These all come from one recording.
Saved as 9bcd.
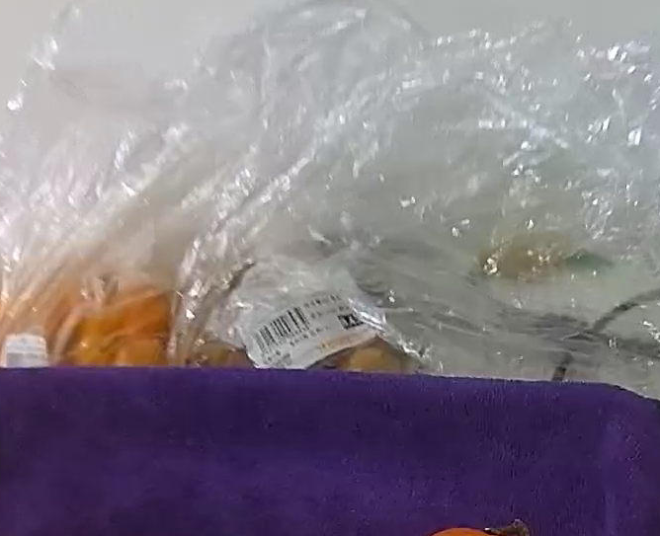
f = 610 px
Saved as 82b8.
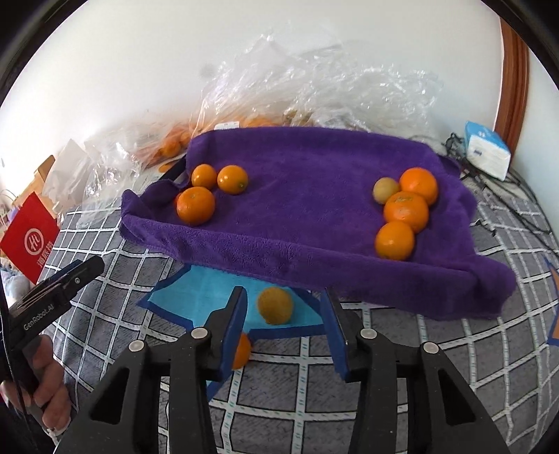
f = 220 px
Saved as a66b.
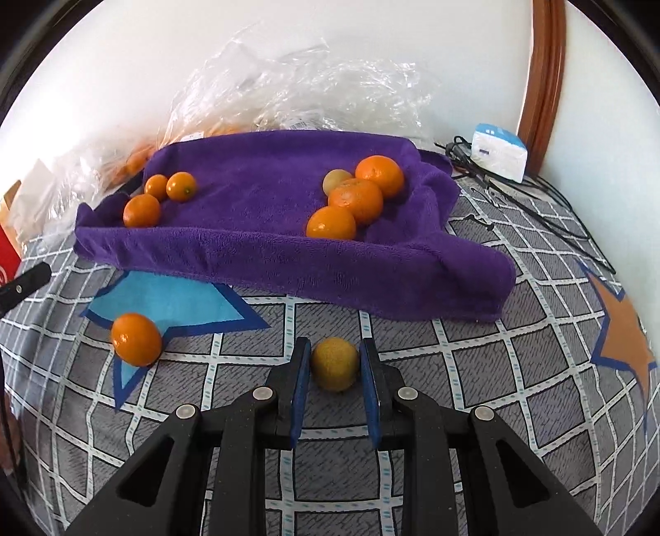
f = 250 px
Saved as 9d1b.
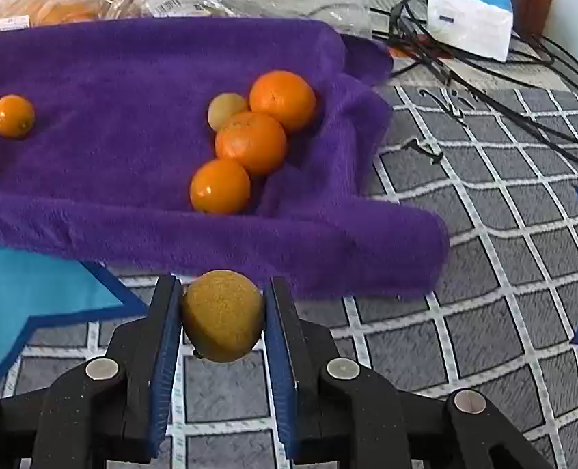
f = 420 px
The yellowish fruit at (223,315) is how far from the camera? 10.5 cm.
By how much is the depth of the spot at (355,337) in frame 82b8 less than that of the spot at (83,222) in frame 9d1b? 11.5 cm.
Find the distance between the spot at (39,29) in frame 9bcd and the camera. 34.1 cm.
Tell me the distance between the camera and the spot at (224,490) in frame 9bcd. 22.8 cm.
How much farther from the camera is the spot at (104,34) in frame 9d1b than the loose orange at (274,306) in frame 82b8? 17.4 cm.
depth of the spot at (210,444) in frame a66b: 6.1 cm.
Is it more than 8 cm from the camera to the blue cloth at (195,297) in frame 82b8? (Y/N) Y.
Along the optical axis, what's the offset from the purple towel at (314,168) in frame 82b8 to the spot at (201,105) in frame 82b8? 7.7 cm.
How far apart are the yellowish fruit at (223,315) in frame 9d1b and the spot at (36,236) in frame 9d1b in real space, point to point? 15.3 cm.
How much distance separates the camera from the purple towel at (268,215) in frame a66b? 20.1 cm.
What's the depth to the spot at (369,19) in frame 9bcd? 29.1 cm.
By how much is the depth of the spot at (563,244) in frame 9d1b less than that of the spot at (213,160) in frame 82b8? 5.4 cm.
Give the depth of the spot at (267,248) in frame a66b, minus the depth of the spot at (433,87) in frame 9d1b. -18.3 cm.
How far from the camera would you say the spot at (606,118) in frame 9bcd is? 20.3 cm.
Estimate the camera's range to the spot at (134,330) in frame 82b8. 13.8 cm.
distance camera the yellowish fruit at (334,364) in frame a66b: 10.4 cm.
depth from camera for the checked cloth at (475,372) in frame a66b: 11.7 cm.
